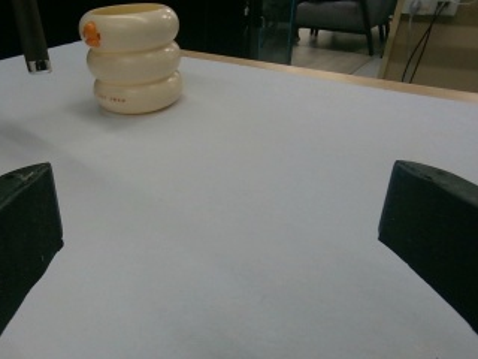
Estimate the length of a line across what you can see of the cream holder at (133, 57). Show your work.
Real size ≈ 9.8 cm
Edge pixels: (87, 61), (179, 56)
Apparent size = √((179 - 87)² + (61 - 56)²) = 92 px
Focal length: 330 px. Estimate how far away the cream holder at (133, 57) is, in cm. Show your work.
Distance = focal length × real size / apparent size = 330 × 9.8 / 92 = 35.2 cm
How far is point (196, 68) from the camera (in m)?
0.502
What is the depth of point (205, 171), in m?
0.261
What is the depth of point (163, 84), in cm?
35.1
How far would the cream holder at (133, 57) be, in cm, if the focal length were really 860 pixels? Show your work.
Distance = focal length × real size / apparent size = 860 × 9.8 / 92 = 91.6 cm
